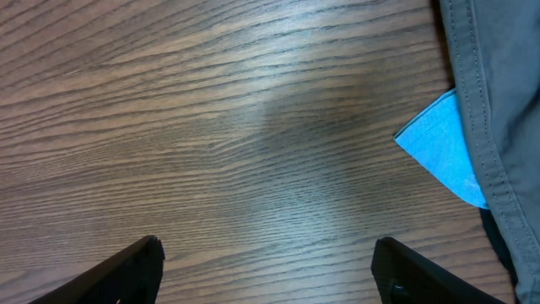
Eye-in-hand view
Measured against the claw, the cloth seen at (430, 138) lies right.
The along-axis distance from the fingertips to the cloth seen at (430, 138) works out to 9 centimetres.
